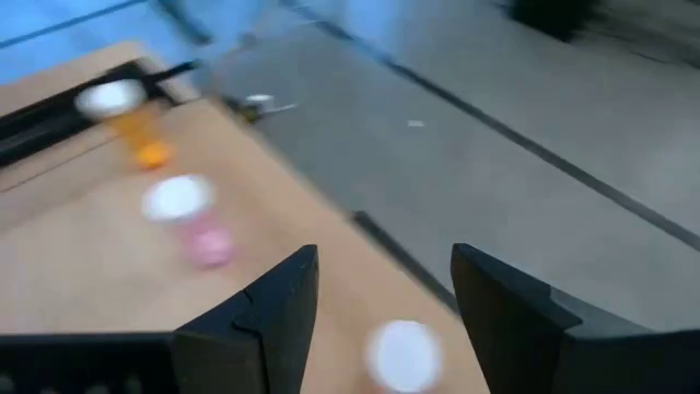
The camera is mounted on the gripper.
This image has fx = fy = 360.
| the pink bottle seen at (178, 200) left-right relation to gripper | left |
